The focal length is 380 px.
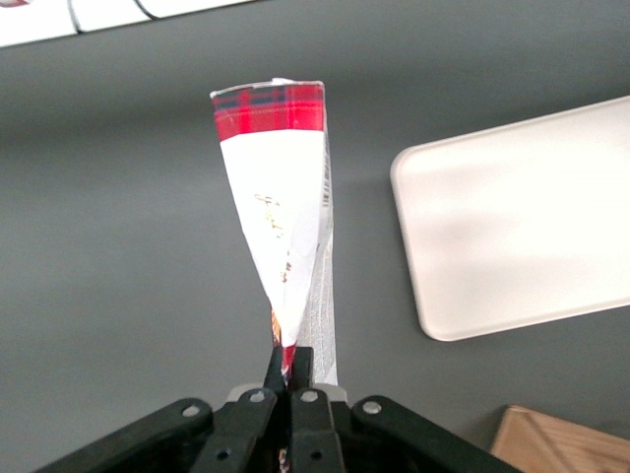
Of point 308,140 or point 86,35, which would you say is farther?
point 86,35

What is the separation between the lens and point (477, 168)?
483mm

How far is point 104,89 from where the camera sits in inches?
19.31

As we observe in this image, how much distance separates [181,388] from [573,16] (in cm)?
69.7

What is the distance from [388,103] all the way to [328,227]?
1.248 feet

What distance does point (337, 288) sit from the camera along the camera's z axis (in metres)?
0.513

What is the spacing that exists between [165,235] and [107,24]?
0.898ft

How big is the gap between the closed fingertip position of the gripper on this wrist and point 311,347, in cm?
1.8

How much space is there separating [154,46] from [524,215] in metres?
0.519

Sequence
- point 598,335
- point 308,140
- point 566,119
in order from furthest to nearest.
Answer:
1. point 598,335
2. point 566,119
3. point 308,140

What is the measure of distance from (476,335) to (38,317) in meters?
0.617

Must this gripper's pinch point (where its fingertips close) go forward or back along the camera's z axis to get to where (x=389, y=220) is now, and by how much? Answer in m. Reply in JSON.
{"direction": "forward", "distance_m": 0.333}

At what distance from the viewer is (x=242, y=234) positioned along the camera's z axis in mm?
509

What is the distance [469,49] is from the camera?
46.3 centimetres

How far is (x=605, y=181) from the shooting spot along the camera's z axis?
18.85 inches

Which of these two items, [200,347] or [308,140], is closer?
[308,140]

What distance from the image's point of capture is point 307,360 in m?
0.145

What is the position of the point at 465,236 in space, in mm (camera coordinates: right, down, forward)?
(192, -7, 496)

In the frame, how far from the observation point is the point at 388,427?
0.099m

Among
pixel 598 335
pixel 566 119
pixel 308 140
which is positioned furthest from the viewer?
pixel 598 335

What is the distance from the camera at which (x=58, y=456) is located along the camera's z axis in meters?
0.570

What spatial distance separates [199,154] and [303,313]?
0.413 meters

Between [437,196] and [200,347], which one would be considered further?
[200,347]

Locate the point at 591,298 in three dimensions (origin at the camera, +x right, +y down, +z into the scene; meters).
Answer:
(0.362, 0.075, 0.502)

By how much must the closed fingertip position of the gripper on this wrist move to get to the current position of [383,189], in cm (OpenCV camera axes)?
(9.7, -11.9, 32.8)

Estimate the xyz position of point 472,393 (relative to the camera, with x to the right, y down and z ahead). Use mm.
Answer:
(215, 211, 526)

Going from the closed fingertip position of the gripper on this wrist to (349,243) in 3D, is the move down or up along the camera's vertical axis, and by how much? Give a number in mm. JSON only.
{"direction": "up", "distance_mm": 49}
